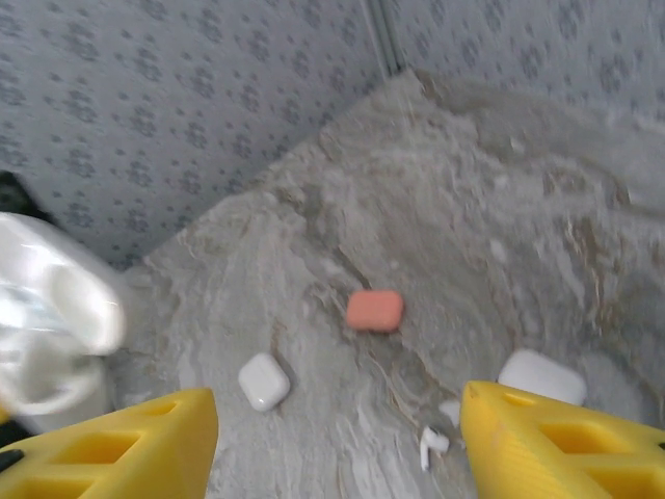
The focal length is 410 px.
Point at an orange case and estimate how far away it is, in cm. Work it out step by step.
Pixel: (375, 310)
Edge pixels: (347, 311), (402, 311)
Size in the image = 402 - 347 = 55 px
Physical size ≈ 5.8 cm
Distance from the camera = focal length · physical size / size in the image = 410 · 5.8 / 55 = 43.2 cm
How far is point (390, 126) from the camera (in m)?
0.672
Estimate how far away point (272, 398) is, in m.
0.401
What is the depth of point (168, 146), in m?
0.688
